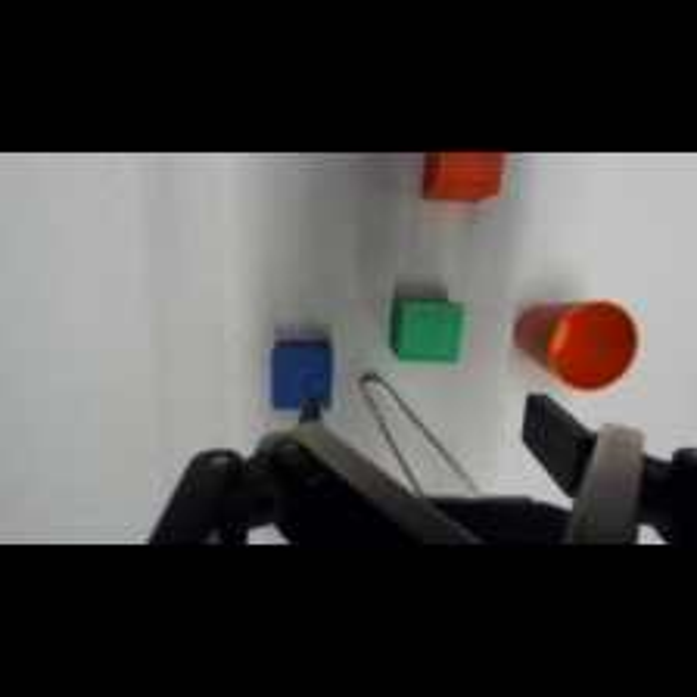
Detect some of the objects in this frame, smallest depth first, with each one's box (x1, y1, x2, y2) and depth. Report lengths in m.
- red cube: [423, 152, 504, 202]; 0.312 m
- blue cube: [271, 342, 333, 411]; 0.338 m
- green cube: [389, 299, 467, 364]; 0.340 m
- orange cup: [517, 302, 638, 392]; 0.367 m

